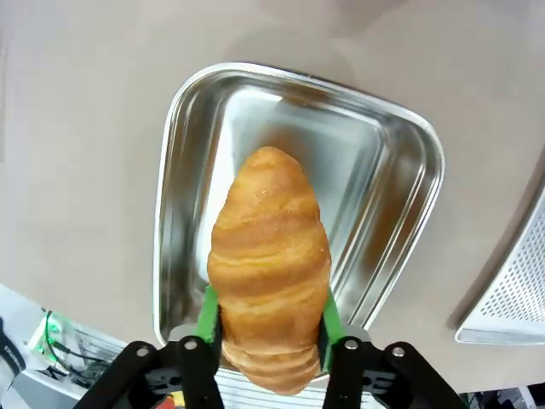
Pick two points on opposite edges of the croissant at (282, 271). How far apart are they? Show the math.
Actual size ≈ 5.0 cm
Edges: (207, 263), (329, 276)
Size in pixels = √((329 - 207)² + (276 - 263)²) = 123 px
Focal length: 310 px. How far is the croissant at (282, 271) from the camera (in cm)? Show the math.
Distance = focal length · actual size / size in pixels = 310 · 5.0 / 123 = 12.6 cm
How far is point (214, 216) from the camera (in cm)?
20.0
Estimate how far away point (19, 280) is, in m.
0.253
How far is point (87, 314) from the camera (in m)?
0.263
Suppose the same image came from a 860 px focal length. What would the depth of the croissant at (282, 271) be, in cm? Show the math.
Distance = focal length · actual size / size in pixels = 860 · 5.0 / 123 = 35.0 cm
